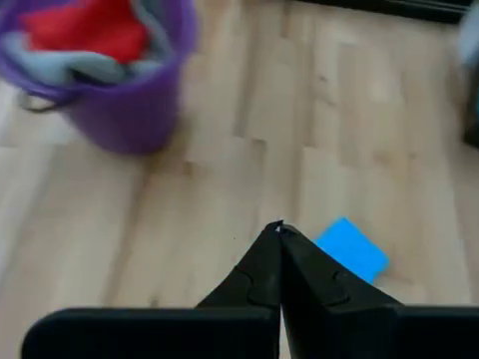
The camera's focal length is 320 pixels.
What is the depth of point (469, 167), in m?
0.384
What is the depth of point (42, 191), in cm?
32.8
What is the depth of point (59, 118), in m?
0.370
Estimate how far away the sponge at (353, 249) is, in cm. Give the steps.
Physical span ≈ 6.3 cm
Edge pixels: (328, 228), (380, 272)
Span in the image = √((380 − 328)² + (272 − 228)²) = 68 px
Distance = focal length × physical span / span in the image = 320 × 6.3 / 68 = 29.6 cm
